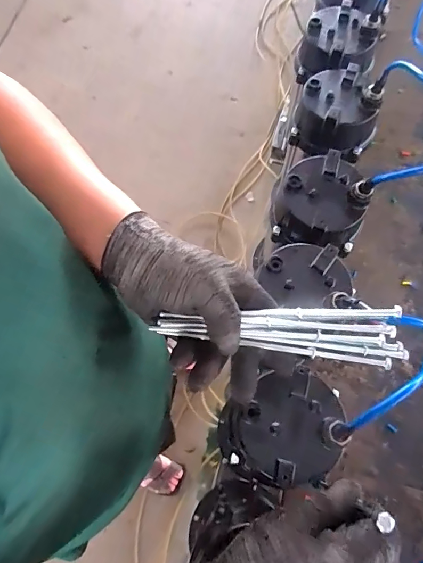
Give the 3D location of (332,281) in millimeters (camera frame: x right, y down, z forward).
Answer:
(138, 0, 462)

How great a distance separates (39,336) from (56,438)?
0.07 meters

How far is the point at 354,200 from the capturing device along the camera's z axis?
0.50m

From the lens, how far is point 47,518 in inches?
12.24

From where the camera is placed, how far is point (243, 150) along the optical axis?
67.06 inches

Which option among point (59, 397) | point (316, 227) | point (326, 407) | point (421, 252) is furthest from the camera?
point (421, 252)

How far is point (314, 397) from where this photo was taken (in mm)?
412

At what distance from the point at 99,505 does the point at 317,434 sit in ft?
0.71

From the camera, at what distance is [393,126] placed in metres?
0.82

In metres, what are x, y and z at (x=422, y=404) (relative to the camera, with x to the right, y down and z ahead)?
(0.339, 0.199, 0.649)

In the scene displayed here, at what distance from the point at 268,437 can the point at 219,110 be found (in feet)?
5.83

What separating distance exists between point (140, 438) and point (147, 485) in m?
1.04

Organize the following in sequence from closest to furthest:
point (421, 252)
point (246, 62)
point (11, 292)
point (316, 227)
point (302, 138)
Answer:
point (11, 292) < point (316, 227) < point (302, 138) < point (421, 252) < point (246, 62)

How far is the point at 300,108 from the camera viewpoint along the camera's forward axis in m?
0.58

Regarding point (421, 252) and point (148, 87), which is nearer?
point (421, 252)

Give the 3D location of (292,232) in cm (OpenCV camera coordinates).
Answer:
(10.6, -6.5, 52.9)

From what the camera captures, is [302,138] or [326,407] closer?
[326,407]

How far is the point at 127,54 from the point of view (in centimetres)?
202.1

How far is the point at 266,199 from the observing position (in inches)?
65.69

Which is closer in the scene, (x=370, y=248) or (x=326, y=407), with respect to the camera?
(x=326, y=407)

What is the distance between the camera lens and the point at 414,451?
0.63 metres

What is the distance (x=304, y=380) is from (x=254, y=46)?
1974 millimetres

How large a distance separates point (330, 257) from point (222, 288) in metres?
0.21
